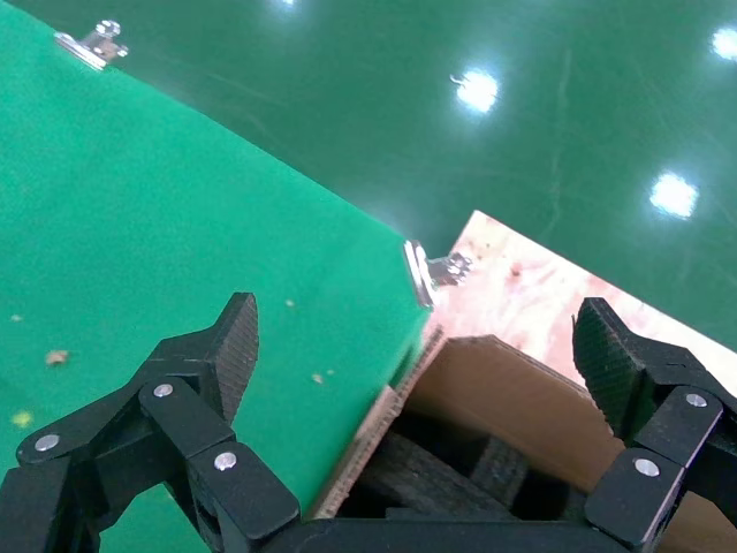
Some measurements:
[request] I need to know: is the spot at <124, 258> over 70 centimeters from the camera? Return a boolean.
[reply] False
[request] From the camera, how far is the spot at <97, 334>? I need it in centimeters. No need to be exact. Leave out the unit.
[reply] 47
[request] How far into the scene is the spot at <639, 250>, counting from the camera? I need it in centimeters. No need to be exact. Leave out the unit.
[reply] 52
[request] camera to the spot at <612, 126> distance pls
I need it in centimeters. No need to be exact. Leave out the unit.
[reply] 57
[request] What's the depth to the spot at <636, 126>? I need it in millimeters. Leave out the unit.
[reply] 572
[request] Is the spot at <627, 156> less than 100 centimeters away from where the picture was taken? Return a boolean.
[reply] True
